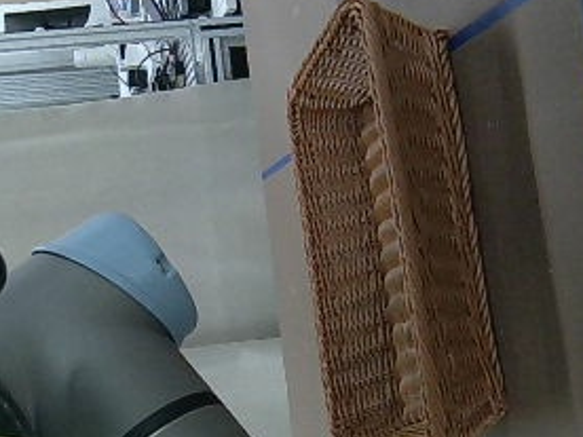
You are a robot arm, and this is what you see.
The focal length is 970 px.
Input: Camera distance of point x=482, y=214?
Output: 26.8 inches.
Input: Which is at a greater distance from the camera, point x=421, y=359 or point x=34, y=155?
Output: Point x=34, y=155.
Input: Estimate how far from the lens point x=412, y=100 is.
Output: 26.7 inches.
Input: Is it more than 10 inches from the camera to point x=453, y=338? Reply YES or NO.
Output: YES.
Input: From the camera, how far is point x=47, y=385?
Output: 16.1 inches.
